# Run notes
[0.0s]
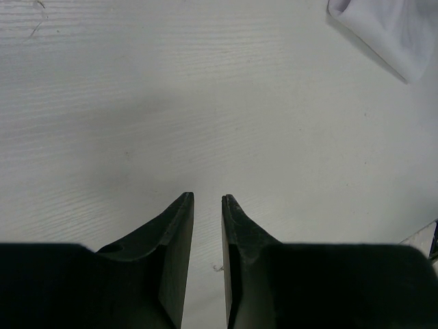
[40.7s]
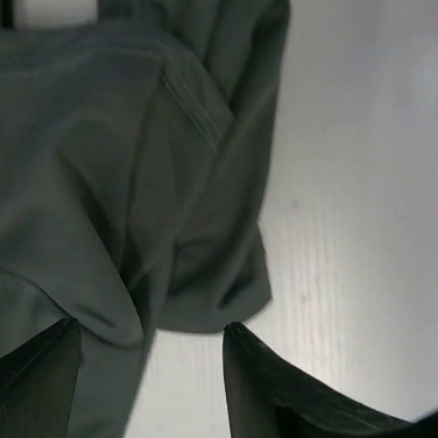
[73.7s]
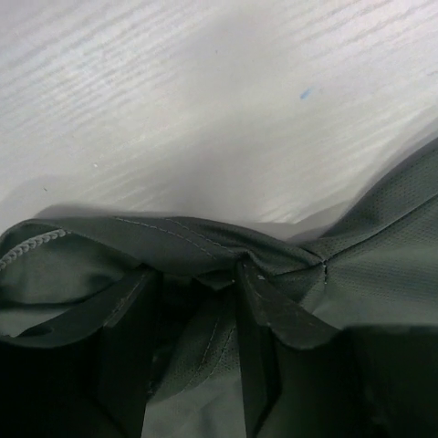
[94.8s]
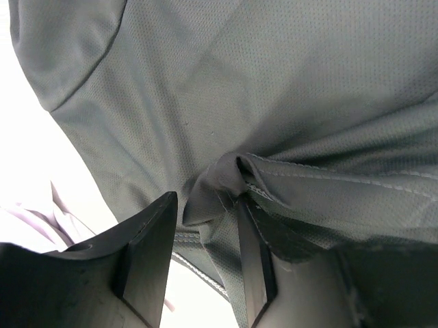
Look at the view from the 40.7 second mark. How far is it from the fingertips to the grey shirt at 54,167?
roughly 7.4 centimetres
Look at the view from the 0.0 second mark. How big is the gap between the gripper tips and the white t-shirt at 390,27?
Distance is 28.9 centimetres.
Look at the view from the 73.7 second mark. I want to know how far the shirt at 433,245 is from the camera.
I'd say 14.1 centimetres.
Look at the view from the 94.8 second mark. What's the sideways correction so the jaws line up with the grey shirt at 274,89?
Should be 3.1 centimetres right.
